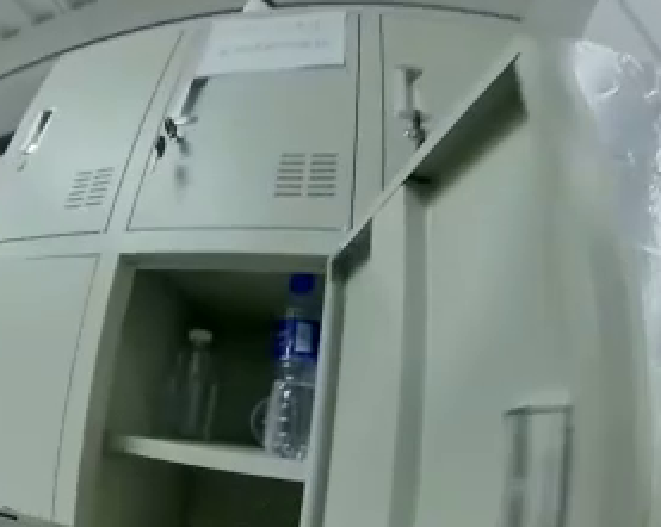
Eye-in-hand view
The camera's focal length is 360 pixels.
How far does pixel (430, 144) lie from the point of view of this shot? Roughly is fine.
Answer:
approx. 22 cm
In terms of depth, which comes first from the camera: pixel (44, 144) or the standing bottle @ (289, 363)?
Answer:
the standing bottle @ (289, 363)
Guess how far pixel (347, 120) is from the lens. Roughly is fine.
Answer:
approx. 46 cm
How far is pixel (387, 87) beyond pixel (449, 294) as seen from the camera? Roughly is fine.
Answer:
approx. 30 cm
Order pixel (70, 487) and pixel (211, 72) by distance to the camera: which is closest?
Answer:
pixel (70, 487)
what's the real distance the standing bottle @ (289, 363) to pixel (44, 144)
Roughly is fine.
Answer:
approx. 54 cm
